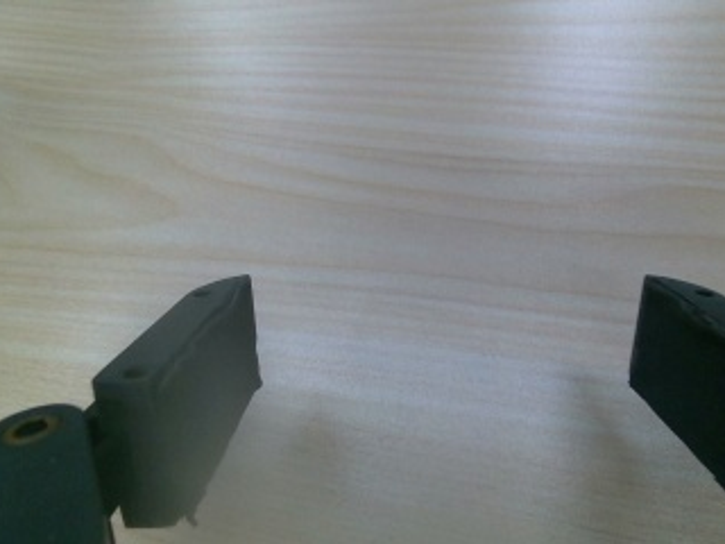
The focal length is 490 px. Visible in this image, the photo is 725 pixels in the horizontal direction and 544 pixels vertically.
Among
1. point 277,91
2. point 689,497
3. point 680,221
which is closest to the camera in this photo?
point 689,497

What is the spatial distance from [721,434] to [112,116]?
0.656 feet

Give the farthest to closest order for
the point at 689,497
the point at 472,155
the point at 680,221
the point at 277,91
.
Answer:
1. the point at 277,91
2. the point at 472,155
3. the point at 680,221
4. the point at 689,497

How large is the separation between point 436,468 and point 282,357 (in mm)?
47

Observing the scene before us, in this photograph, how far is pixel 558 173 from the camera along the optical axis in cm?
14.7

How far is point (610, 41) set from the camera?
0.171 metres

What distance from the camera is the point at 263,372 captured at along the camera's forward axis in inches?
5.05

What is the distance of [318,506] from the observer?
111mm

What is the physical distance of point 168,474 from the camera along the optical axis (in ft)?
0.225

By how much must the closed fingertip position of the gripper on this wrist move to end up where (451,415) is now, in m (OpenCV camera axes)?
(0.004, 0.028, 0.005)

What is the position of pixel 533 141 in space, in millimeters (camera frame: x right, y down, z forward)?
(55, -42, 154)

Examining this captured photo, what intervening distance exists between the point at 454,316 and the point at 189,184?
3.75 inches

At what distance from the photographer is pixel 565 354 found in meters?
0.120

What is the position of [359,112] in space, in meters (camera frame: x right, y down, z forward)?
(-0.001, -0.055, 0.169)

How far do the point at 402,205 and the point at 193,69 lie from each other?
4.08 inches

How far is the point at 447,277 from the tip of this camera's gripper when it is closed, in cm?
2.4

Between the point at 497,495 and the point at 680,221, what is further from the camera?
the point at 680,221

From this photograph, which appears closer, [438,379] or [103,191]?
[438,379]

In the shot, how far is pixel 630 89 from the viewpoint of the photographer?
0.160m

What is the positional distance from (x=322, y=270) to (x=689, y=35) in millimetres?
158

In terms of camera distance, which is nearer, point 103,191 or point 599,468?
point 599,468

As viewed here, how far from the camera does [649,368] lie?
0.281ft

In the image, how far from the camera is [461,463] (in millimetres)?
111

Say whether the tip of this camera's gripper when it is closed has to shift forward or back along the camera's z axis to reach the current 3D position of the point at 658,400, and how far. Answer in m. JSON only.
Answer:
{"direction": "back", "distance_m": 0.027}

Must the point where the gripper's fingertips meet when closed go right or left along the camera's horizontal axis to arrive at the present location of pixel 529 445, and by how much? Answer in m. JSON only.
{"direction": "right", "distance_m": 0.021}

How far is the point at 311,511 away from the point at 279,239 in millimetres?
74

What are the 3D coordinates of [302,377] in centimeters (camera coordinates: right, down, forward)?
(-1.5, 2.7, 12.6)
